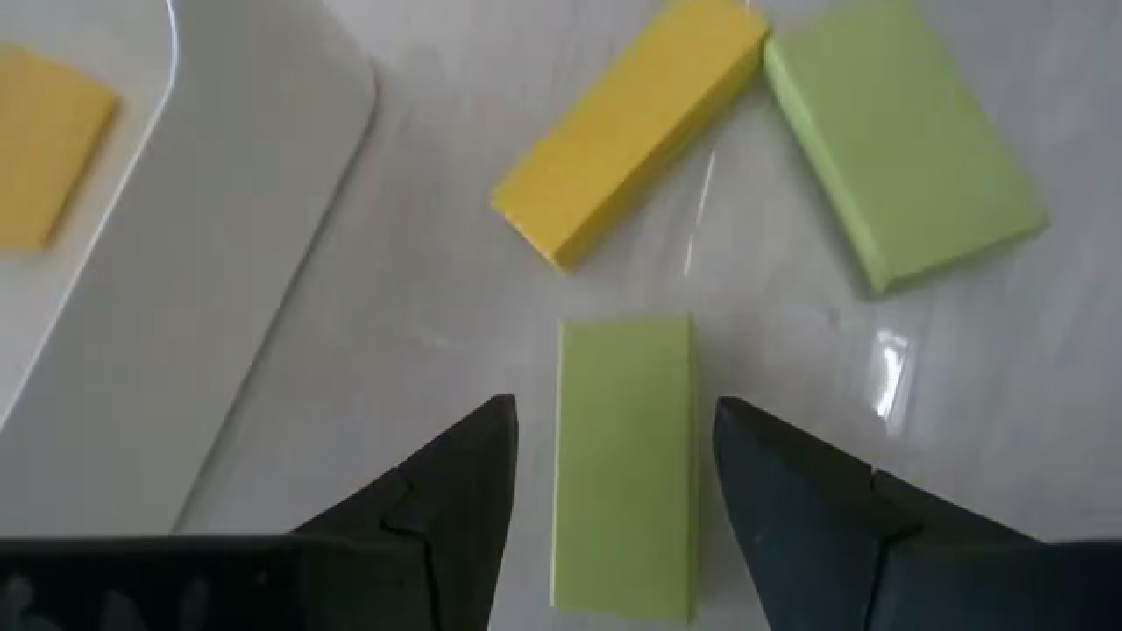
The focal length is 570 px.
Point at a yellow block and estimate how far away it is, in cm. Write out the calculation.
Location: (567, 193)
Opposite edges: (597, 84), (673, 156)
Size in pixels = √((673 − 597)² + (156 − 84)²) = 105 px
Real size ≈ 2.4 cm
Distance from the camera = focal length × real size / size in pixels = 570 × 2.4 / 105 = 13.0 cm
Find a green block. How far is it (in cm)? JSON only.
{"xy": [930, 186], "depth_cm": 11.0}
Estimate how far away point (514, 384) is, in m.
0.14
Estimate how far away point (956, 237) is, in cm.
10.7
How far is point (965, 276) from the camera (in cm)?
11.9
